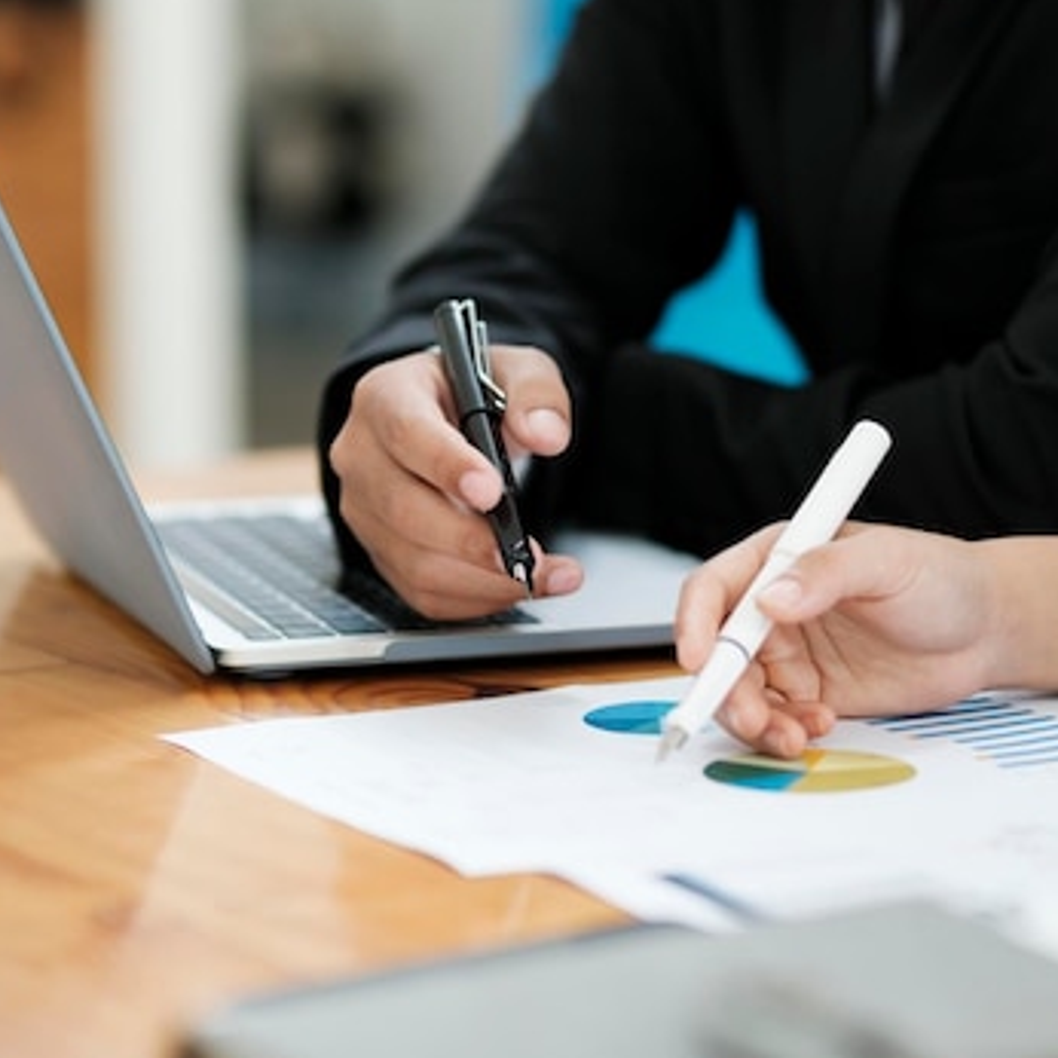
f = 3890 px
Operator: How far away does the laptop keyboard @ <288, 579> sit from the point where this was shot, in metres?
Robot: 1.65 metres
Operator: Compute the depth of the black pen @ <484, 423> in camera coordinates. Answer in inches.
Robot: 61 inches
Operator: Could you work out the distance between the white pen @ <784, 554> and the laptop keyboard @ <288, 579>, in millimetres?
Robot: 327 millimetres
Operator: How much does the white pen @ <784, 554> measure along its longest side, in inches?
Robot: 6 inches
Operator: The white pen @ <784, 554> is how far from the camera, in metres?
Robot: 1.40 metres
